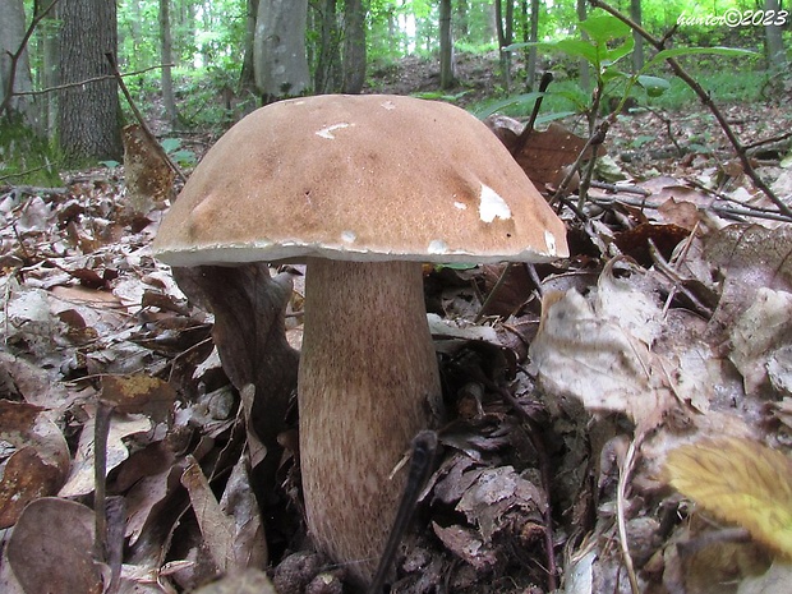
Is the camera closer to the dry stick at (x=90, y=81) than to the small green plant at (x=611, y=59)? Answer: no
Is the camera closer to pixel (x=284, y=175) than to the fallen dry leaf at (x=228, y=519)? Answer: yes
What is the depth value of pixel (x=141, y=486) (millimeters)? Just the number. Answer: 267
I'd like the distance from the camera to the mushroom stem at (x=362, y=401). In millimeters, please. Just the number. Answer: 247
Looking at this photo, what's the depth of pixel (x=401, y=276) (millimeters)? Just the number. Answer: 254
Where along the depth axis is pixel (x=331, y=380), counting from the camera (millimeters)? Just the number. Answer: 250
What's the length of the vector from the fallen dry leaf at (x=228, y=519) to the dry stick at (x=90, y=81) (millimeters)? Just the number. Answer: 234
